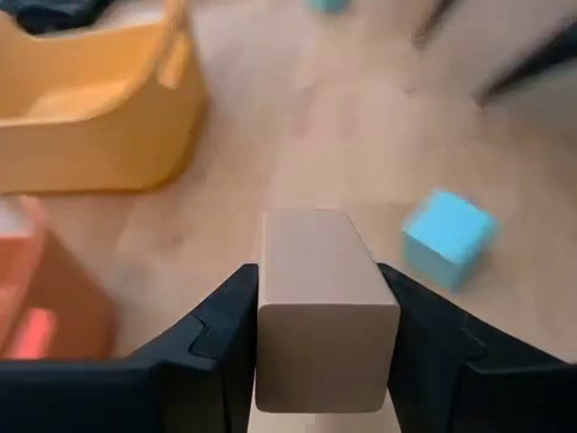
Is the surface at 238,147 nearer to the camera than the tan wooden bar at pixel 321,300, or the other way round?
The tan wooden bar at pixel 321,300, it seems.

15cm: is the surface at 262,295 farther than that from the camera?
No.

